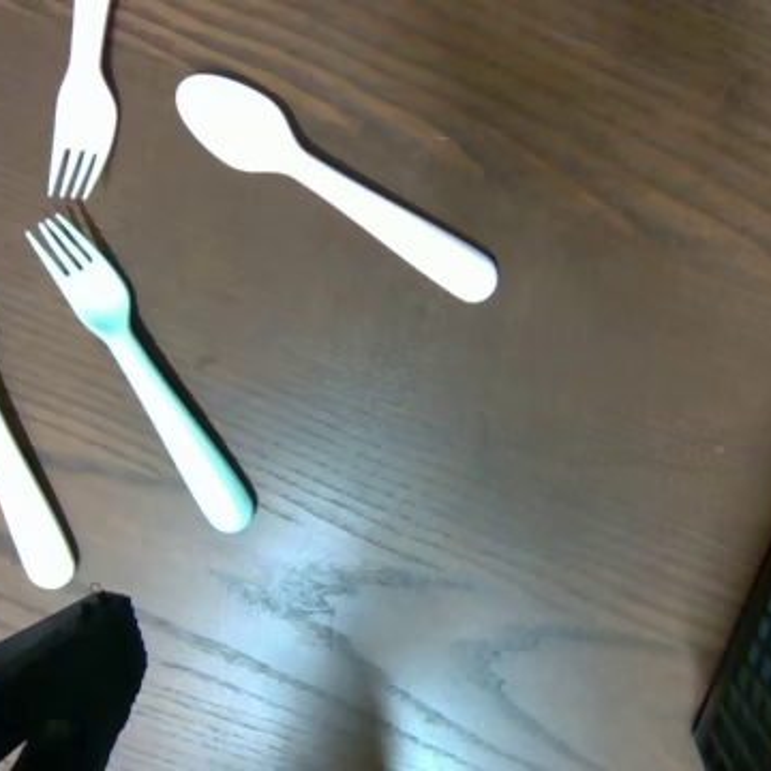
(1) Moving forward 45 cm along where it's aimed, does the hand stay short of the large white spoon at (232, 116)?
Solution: Nope.
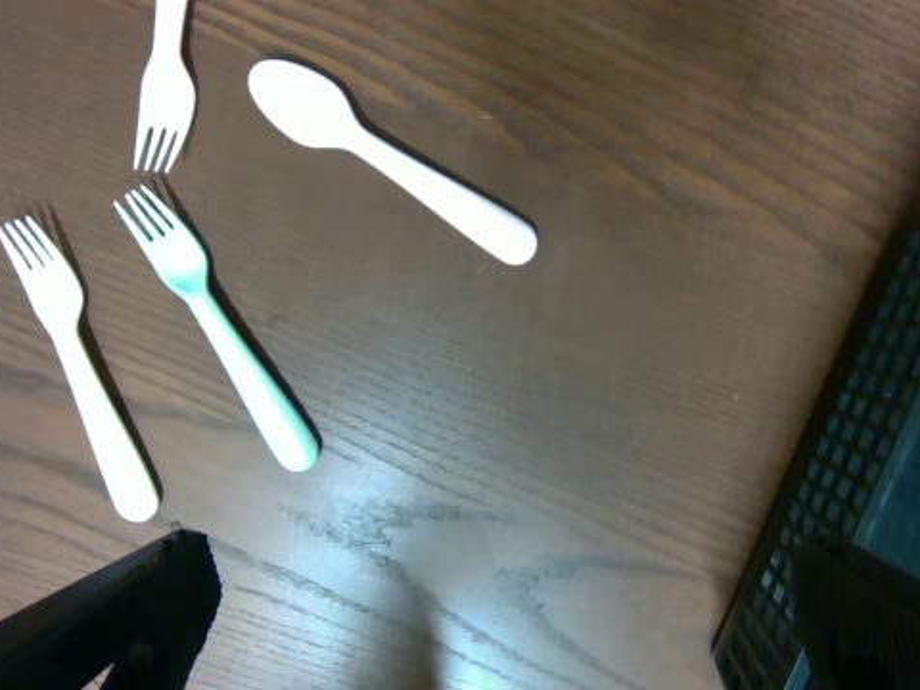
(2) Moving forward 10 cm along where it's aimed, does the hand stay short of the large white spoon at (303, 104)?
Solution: Yep.
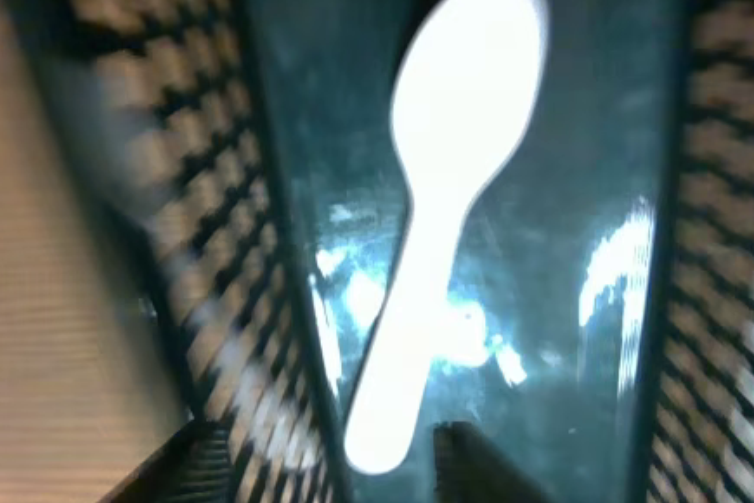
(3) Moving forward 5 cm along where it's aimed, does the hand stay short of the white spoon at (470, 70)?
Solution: Yep.
